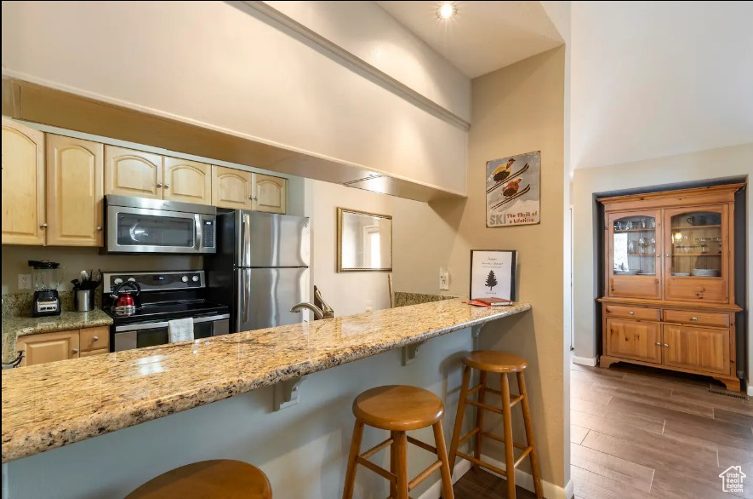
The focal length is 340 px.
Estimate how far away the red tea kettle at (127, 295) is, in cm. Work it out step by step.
Edges: (127, 279), (127, 316)
Real span: about 26.7 cm
Span in pixels = 316 - 279 = 37 px
Depth = focal length * real span / span in pixels = 340 * 26.7 / 37 = 245.4 cm
